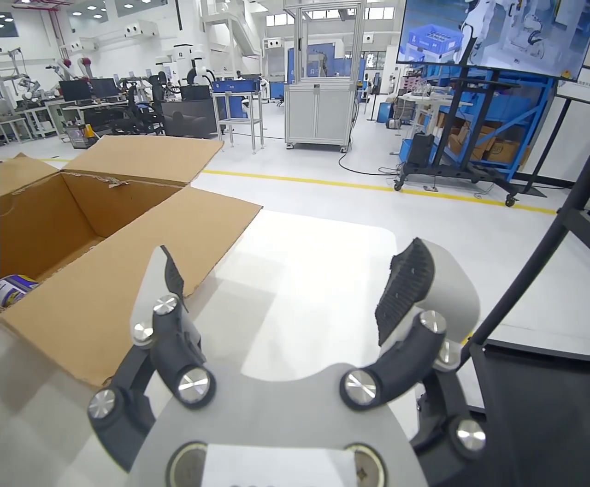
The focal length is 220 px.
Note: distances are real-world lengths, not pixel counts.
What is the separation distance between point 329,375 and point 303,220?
1.546ft

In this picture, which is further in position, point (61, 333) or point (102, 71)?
point (102, 71)

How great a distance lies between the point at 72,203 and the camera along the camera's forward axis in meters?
0.421

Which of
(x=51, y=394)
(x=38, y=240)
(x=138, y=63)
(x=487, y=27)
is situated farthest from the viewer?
(x=138, y=63)

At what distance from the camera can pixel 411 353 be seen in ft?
0.211

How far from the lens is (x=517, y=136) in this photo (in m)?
2.110

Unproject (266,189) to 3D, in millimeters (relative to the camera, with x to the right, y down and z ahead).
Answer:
(-197, -491, 2232)

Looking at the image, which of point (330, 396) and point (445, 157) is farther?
point (445, 157)

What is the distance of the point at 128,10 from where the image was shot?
4555mm

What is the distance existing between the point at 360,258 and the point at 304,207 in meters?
1.525

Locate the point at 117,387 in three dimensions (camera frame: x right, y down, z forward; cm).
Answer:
(-5.3, 4.7, 6.8)

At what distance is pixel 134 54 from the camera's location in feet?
16.415

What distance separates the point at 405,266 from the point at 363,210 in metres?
1.880

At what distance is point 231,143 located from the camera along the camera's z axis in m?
3.635

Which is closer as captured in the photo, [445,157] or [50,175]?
[50,175]

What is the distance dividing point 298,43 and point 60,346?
383.6cm

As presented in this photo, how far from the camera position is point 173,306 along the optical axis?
0.275ft

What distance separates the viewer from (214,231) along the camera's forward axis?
0.234 metres

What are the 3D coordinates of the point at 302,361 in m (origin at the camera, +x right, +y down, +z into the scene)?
(0.021, 0.155, 0.277)

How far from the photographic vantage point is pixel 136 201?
360 mm

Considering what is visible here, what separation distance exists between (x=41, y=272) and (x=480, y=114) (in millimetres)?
2982

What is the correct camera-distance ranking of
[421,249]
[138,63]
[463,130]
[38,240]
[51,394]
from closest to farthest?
[421,249] < [51,394] < [38,240] < [463,130] < [138,63]

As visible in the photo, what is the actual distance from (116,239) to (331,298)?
11.42 inches
